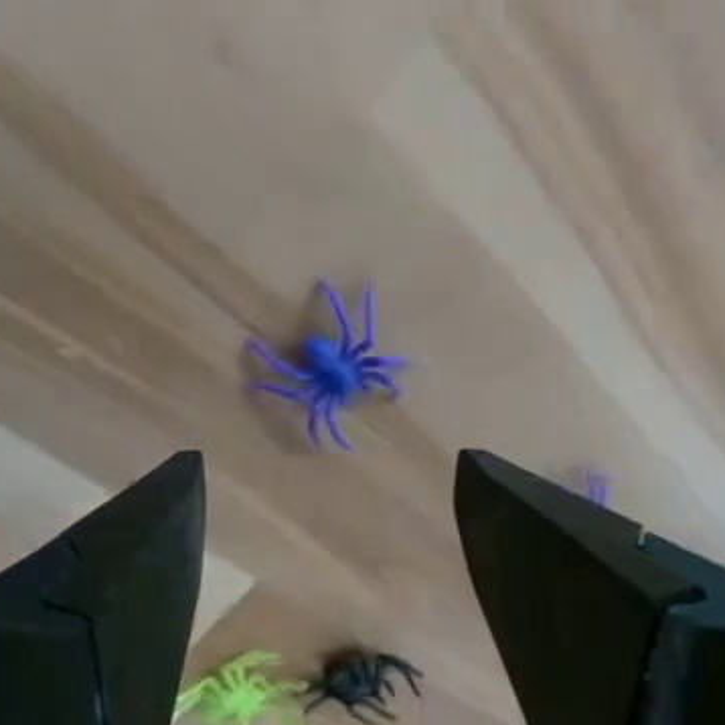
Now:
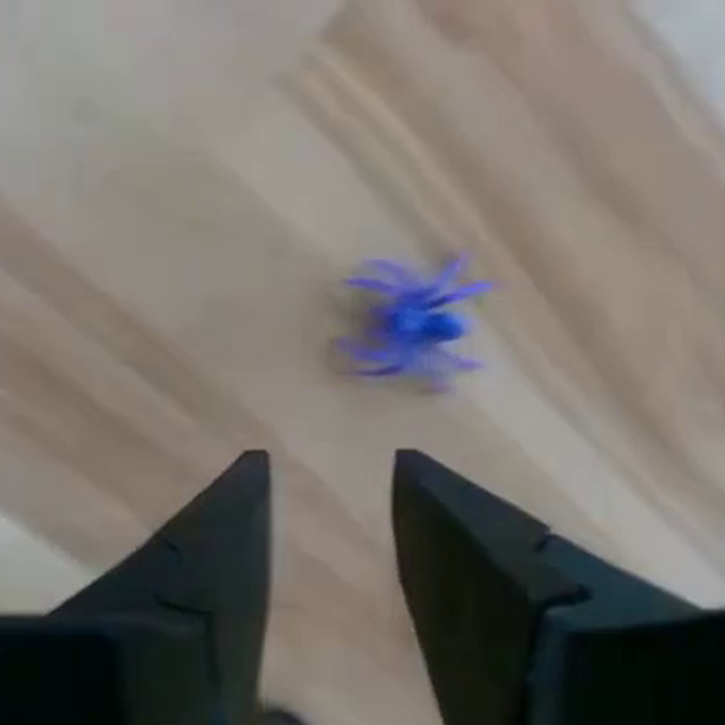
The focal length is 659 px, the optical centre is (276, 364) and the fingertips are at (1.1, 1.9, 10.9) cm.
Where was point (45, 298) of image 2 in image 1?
[177, 270]
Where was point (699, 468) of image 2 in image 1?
out of view
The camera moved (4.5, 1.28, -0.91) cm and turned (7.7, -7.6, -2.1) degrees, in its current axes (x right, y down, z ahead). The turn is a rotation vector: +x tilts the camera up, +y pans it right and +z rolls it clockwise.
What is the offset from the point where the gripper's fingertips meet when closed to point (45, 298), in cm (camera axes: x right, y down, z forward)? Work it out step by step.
Same point in image 1: (177, 270)
Lens distortion: small
Without the rotation = (177, 270) rotated by (-7.7, 7.6, 2.1) degrees = (268, 358)
Parallax in x = 268 - 45 = 223 px
Pixels from centre = 268 - 276 = -8 px
Depth = (focal length × move right - pixels from centre × move ahead) / parallax = (659 × 4.5 - (-8) × (-0.91)) / 223 = (2965.5 - 7.28) / 223 = 2958.22 / 223 = 13.3 cm
Right of the camera = (x - centre x) × depth / focal length = (45 - 276) × 13.3 / 659 = -4.7 cm
Down from the camera = (y - centre y) × depth / focal length = (298 - 364) × 13.3 / 659 = -1.3 cm
Offset = (right, down, depth) - fingertips = (-4.7, -1.3, 13.3) - (1.1, 1.9, 10.9) = (-5.8, -3.2, 2.4) cm
Would the fingertips close on that exact spot? no
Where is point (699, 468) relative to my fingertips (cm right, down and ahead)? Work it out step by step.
Same point in image 1: out of view, so can't triangulate
Depth ≈ 15.9 cm
Right of the camera = (x - centre x) × depth / focal length = (699 - 276) × 15.9 / 659 = 10.2 cm
Down from the camera = (y - centre y) × depth / focal length = (468 - 364) × 15.9 / 659 = 2.5 cm
Offset = (right, down, depth) - fingertips = (10.2, 2.5, 15.9) - (1.1, 1.9, 10.9) = (9.1, 0.6, 5.0) cm
Would the fingertips close on that exact spot? no
